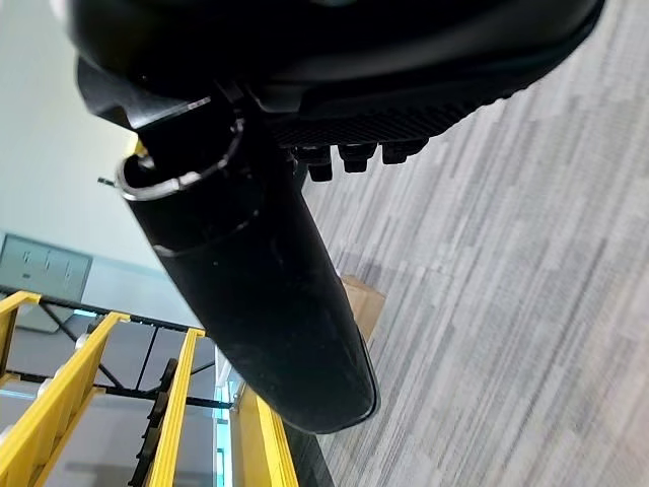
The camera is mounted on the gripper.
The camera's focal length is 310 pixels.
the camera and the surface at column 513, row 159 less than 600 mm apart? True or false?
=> False
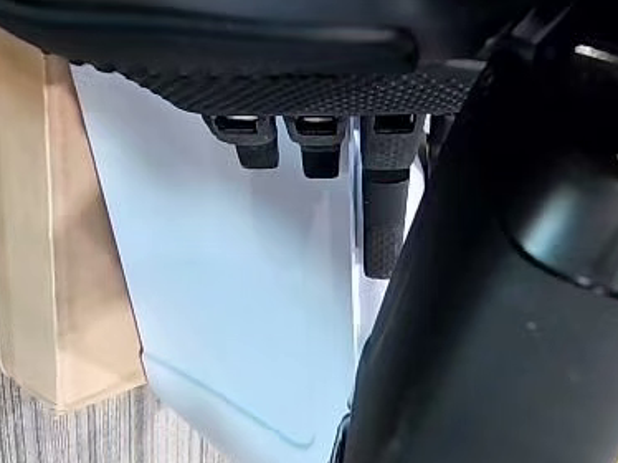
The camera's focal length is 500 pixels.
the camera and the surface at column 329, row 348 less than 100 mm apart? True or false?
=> False
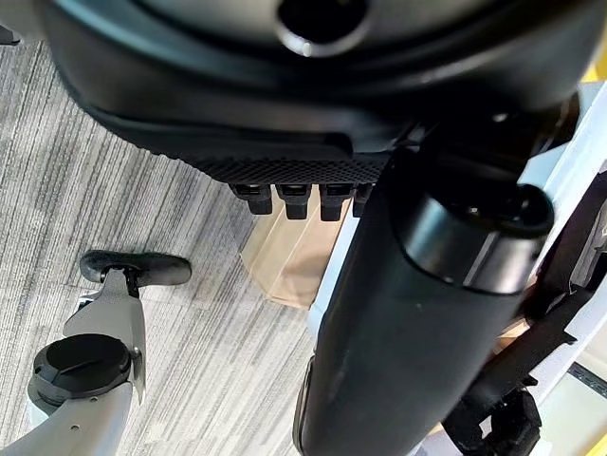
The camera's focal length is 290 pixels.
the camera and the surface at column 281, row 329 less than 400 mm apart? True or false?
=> False
